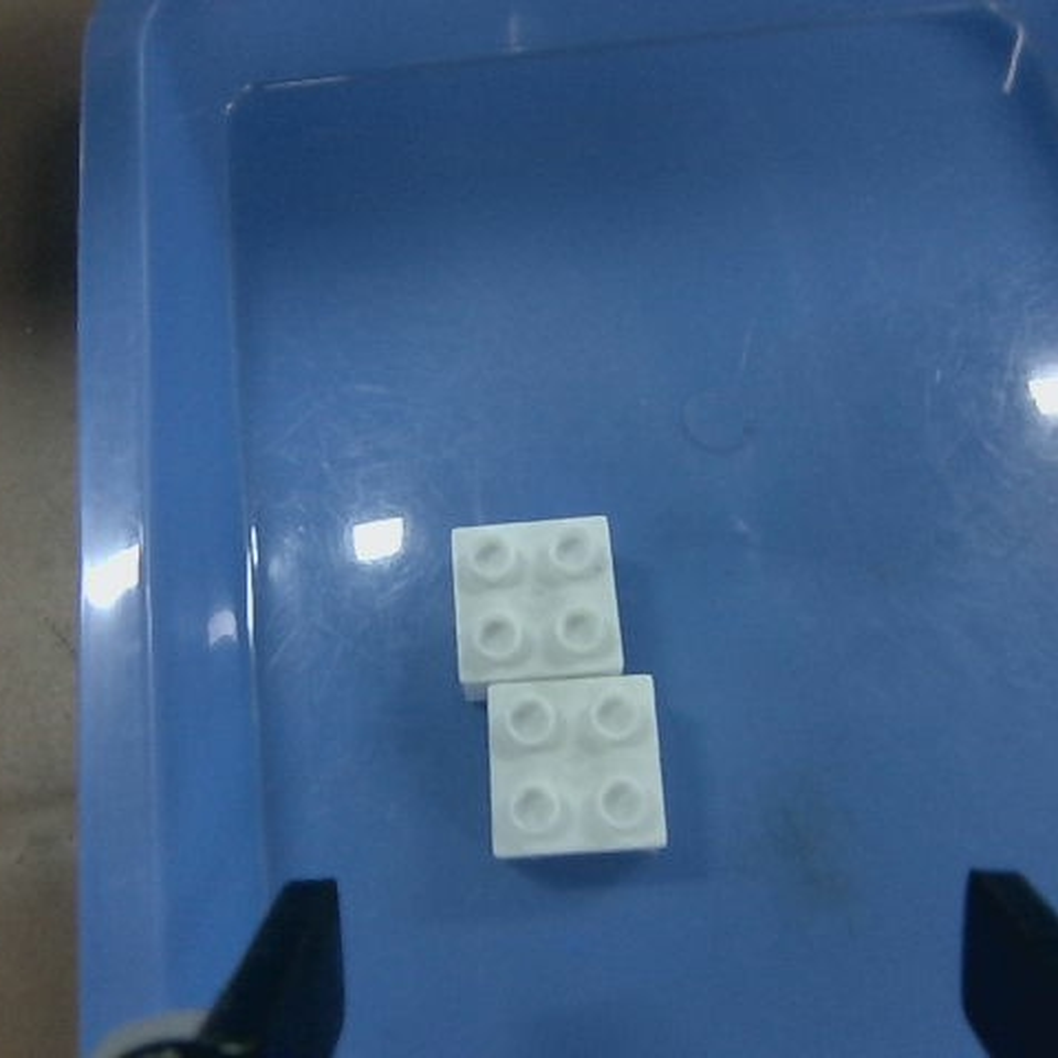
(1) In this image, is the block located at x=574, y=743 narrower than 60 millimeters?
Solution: Yes.
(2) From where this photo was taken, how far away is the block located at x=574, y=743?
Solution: 7.5 inches.
